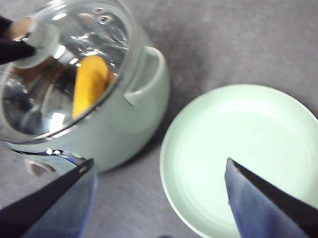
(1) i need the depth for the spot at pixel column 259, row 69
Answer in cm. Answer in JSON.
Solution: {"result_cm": 41.6}
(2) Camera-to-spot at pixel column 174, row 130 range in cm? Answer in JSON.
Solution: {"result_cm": 39.8}
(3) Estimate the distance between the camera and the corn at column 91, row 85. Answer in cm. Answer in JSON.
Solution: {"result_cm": 41.0}
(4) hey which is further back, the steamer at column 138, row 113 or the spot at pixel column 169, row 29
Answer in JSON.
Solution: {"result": "spot at pixel column 169, row 29"}
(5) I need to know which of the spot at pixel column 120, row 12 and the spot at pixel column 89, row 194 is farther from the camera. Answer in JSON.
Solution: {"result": "spot at pixel column 120, row 12"}
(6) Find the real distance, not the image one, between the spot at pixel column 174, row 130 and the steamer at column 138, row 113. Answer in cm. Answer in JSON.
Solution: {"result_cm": 6.8}
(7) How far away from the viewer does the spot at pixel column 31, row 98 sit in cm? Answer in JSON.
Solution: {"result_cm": 44.9}
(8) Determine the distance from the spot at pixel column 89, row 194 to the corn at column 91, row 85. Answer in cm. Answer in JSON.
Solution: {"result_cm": 31.0}
